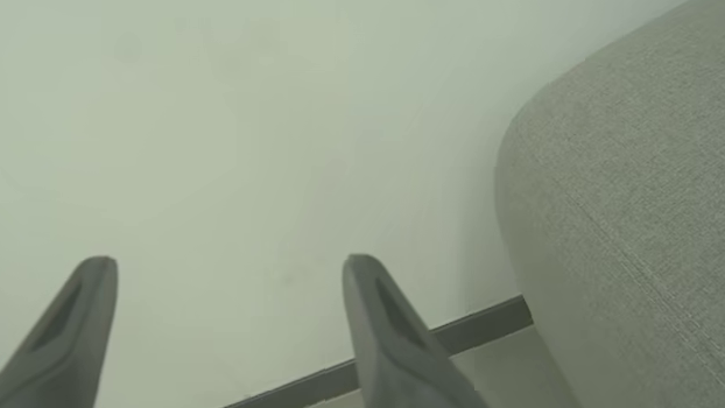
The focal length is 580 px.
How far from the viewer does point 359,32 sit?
0.535 metres

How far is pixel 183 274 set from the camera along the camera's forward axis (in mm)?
651

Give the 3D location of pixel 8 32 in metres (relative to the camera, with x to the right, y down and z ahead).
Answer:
(-0.328, -0.164, 0.497)

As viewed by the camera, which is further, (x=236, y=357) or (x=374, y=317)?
(x=236, y=357)

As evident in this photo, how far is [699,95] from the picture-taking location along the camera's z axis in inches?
14.71

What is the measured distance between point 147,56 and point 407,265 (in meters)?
0.360

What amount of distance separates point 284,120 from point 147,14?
160mm

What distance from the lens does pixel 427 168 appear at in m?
0.613

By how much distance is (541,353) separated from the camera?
2.274 ft

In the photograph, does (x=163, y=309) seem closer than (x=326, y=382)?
Yes

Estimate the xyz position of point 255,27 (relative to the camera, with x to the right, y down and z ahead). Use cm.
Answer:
(-9.7, -15.9, 52.2)

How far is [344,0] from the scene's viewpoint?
520 mm

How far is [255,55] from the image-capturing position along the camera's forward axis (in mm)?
535

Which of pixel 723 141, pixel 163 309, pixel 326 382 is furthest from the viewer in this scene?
pixel 326 382

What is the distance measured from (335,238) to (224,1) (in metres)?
0.272

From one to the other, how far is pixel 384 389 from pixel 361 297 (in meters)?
0.019

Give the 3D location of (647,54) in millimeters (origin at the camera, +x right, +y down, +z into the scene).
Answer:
(190, -100, 438)

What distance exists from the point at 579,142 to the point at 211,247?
1.289ft

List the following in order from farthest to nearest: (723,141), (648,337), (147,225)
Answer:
(147,225) > (723,141) > (648,337)

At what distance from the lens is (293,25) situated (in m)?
0.525

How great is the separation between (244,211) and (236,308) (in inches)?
5.53

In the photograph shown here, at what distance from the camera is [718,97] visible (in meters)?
0.364
